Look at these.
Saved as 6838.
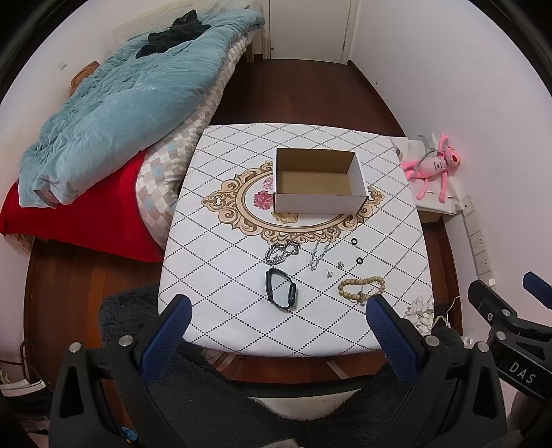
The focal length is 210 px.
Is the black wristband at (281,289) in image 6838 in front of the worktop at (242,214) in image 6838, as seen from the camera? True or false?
True
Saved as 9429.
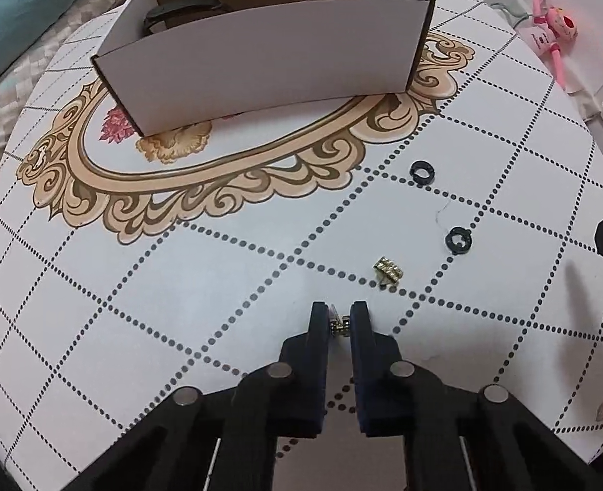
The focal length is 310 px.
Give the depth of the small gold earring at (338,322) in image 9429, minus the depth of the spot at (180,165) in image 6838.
-379 mm
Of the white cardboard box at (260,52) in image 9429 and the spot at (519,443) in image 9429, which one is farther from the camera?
The white cardboard box at (260,52) in image 9429
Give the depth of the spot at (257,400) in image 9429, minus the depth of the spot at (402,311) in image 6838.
-275 mm
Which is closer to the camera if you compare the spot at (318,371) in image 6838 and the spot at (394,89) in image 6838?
The spot at (318,371) in image 6838
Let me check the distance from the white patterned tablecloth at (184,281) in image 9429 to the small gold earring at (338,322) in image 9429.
Approximately 75 mm
